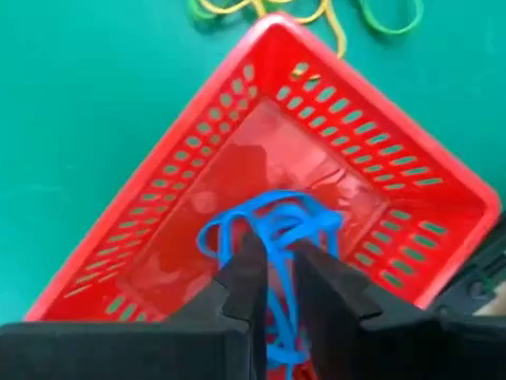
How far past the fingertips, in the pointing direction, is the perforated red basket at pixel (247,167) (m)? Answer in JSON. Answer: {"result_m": 0.073}
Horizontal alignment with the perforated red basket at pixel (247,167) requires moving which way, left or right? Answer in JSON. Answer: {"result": "left"}
